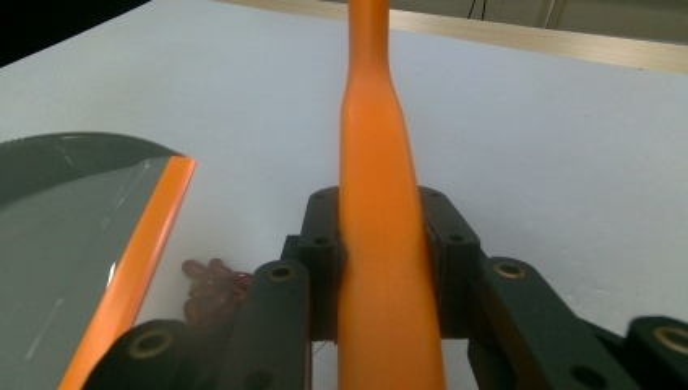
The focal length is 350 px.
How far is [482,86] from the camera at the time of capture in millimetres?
281

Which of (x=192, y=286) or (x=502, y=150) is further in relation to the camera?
(x=502, y=150)

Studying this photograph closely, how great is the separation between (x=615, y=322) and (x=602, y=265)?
29mm

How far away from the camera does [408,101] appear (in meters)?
0.28

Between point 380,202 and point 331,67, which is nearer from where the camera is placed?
point 380,202

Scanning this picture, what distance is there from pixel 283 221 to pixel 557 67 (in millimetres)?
260

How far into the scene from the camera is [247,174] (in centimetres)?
23.5

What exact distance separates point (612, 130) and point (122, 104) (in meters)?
0.39

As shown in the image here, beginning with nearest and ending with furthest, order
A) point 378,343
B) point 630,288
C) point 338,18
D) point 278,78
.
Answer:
point 378,343 < point 630,288 < point 278,78 < point 338,18

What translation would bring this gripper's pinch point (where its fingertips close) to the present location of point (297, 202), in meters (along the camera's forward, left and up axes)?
(0.101, 0.036, 0.002)

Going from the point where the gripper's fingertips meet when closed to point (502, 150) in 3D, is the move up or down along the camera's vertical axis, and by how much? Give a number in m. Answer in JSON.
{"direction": "up", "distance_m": 0.035}

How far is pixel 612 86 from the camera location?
26.6 centimetres

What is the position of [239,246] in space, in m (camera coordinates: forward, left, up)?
(0.195, 0.058, -0.029)

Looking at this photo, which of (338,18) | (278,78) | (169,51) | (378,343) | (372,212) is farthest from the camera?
(338,18)

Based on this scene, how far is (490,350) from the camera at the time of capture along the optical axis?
67mm

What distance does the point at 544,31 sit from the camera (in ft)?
1.25

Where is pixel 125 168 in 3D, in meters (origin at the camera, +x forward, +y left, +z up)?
(0.254, 0.158, 0.019)

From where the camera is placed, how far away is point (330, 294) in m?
0.08

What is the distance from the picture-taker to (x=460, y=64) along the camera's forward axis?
308mm

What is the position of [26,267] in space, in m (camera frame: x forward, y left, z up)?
(0.200, 0.181, -0.042)

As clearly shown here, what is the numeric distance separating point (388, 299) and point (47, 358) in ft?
0.58

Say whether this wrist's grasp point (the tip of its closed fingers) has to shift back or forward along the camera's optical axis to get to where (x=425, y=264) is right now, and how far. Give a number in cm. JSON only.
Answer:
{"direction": "back", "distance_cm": 2.9}

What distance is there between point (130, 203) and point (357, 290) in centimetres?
20.5

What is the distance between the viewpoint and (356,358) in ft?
0.23

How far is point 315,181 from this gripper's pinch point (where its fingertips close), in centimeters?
11.7

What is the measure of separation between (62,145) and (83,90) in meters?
0.09
